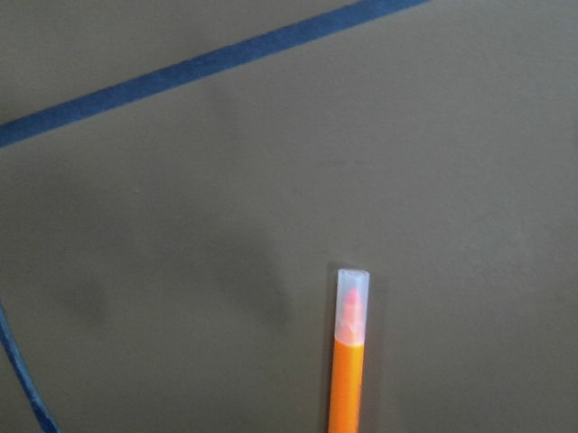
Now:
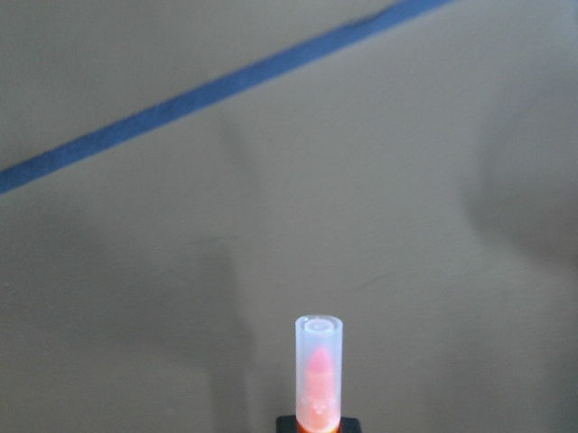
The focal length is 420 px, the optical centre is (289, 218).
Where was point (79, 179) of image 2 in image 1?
[212, 90]
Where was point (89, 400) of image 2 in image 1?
[206, 305]
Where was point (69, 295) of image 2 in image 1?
[193, 204]
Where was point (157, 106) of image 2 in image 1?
[295, 22]
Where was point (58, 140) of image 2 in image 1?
[194, 49]
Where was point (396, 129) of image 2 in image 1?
[525, 64]
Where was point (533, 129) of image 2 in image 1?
out of view
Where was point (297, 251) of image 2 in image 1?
[415, 178]
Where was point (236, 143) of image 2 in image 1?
[368, 66]
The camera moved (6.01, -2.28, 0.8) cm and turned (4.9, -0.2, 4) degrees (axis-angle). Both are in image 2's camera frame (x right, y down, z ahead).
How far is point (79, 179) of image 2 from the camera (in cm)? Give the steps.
In image 1: (212, 90)
Lens distortion: small
With the camera's turn undone = (212, 90) rotated by (-4.9, 0.2, -4) degrees = (208, 134)
Parallax in x = 208 − 79 = 129 px
Pixels from centre = 208 − 289 = -81 px
Depth = (focal length × move right − pixels from centre × move ahead) ÷ parallax = (420 × 6.01 − (-81) × 0.8) ÷ 129 = (2524.2 − (-64.8)) ÷ 129 = 2589 ÷ 129 = 20.1 cm
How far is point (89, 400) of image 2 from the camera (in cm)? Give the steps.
In image 1: (206, 305)
Lens distortion: small
With the camera's turn undone = (206, 305) rotated by (-4.9, 0.2, -4) degrees = (213, 349)
Parallax in x = 213 − 89 = 124 px
Pixels from centre = 213 − 289 = -76 px
Depth = (focal length × move right − pixels from centre × move ahead) ÷ parallax = (420 × 6.01 − (-76) × 0.8) ÷ 124 = (2524.2 − (-60.8)) ÷ 124 = 2585 ÷ 124 = 20.8 cm
